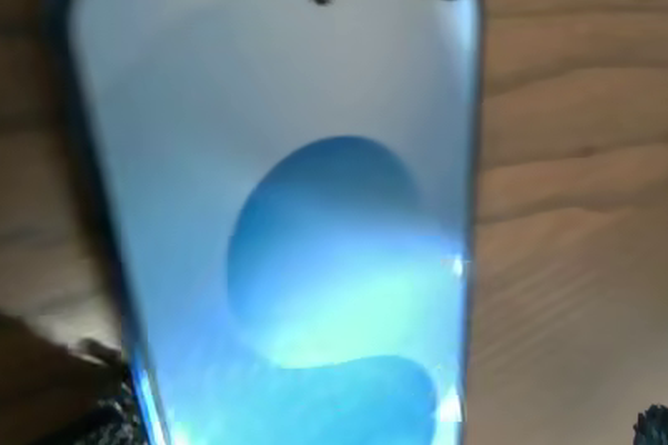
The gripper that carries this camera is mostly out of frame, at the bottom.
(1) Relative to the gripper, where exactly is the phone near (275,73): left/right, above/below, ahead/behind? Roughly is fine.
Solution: left: 1 in / up: 2 in / forward: 1 in
